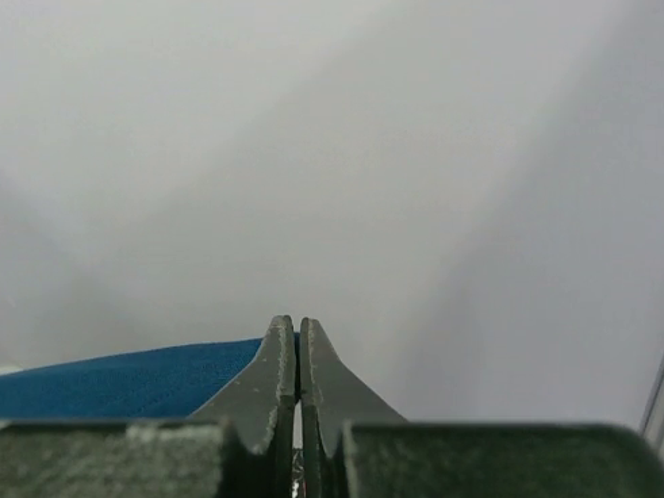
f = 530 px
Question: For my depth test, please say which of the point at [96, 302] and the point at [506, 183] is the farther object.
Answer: point at [96, 302]

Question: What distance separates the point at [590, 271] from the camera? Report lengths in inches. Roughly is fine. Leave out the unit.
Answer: 25

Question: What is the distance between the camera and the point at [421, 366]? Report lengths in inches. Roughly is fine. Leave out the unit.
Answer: 29

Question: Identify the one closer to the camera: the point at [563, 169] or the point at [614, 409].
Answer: point at [563, 169]

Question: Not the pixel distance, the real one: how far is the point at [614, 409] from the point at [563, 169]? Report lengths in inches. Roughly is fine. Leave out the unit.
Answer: 14

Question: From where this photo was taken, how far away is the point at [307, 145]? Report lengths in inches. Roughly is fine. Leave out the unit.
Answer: 25

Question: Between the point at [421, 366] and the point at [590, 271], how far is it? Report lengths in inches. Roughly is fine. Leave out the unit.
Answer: 10

